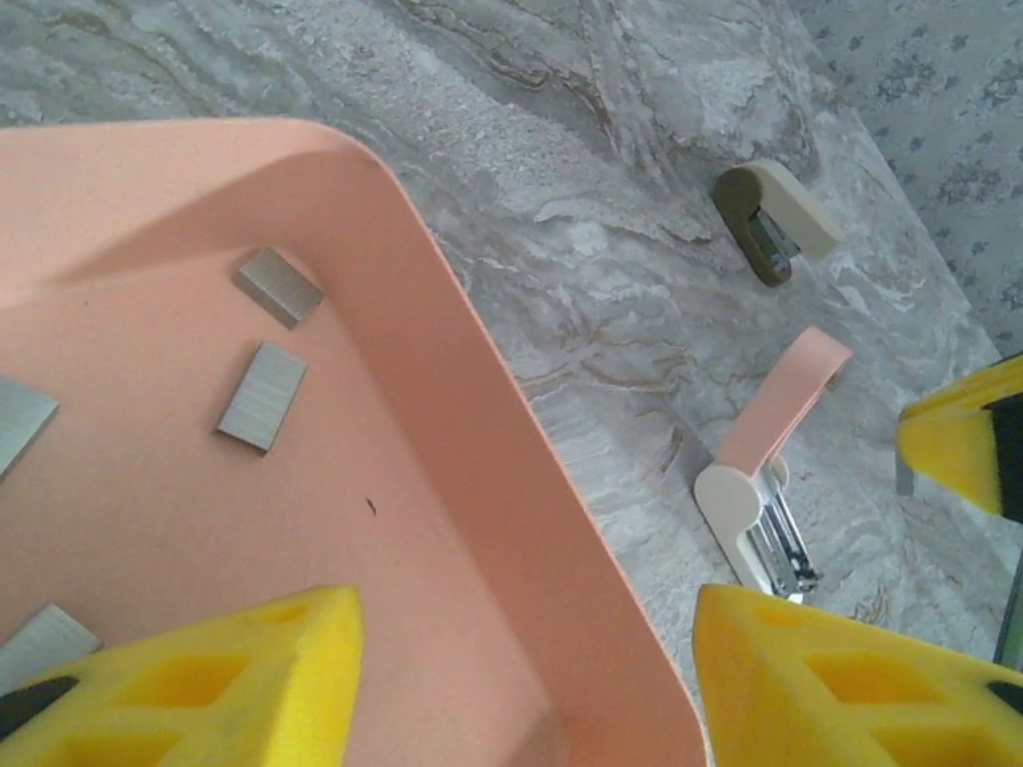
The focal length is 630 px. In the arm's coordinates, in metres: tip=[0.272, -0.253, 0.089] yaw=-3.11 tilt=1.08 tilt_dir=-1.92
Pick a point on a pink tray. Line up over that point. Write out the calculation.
Pink tray: at (480, 416)
Spot straight below the gripper: (351, 659)
Offset right in the image ~ 0.014 m
Offset up in the image ~ 0.055 m
Image right, in the arm's axes = (cos(yaw), sin(yaw)) = (cos(-3.11), sin(-3.11)) = (-1.000, -0.032)
Image up, in the arm's axes = (-sin(yaw), cos(yaw)) = (0.032, -1.000)
Move = offset right * image right + offset up * image up = 0.014 * (-1.000, -0.032) + 0.055 * (0.032, -1.000) = (-0.012, -0.055) m
New position = tip + move = (0.272, -0.253) + (-0.012, -0.055) = (0.260, -0.308) m
Length of the move = sqrt((-0.012)**2 + (-0.055)**2) = 0.056 m
Lined up before the move (within 0.02 m)? 0.056 >= 0.02, so no
